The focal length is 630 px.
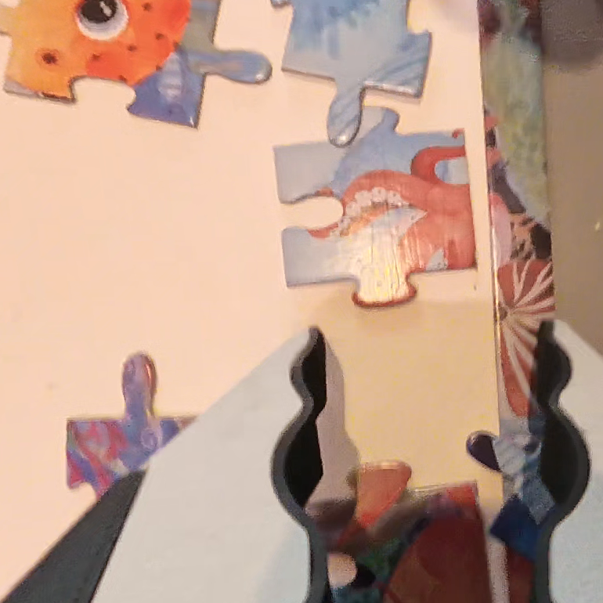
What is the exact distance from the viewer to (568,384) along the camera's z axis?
4.02 inches

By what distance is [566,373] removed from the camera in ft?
0.35

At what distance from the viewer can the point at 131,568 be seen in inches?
3.08

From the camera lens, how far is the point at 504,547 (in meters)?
0.14

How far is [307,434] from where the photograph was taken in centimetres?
10.3

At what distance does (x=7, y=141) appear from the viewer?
181 mm

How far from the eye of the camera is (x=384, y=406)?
0.15 m

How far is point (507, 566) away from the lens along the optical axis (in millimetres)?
136
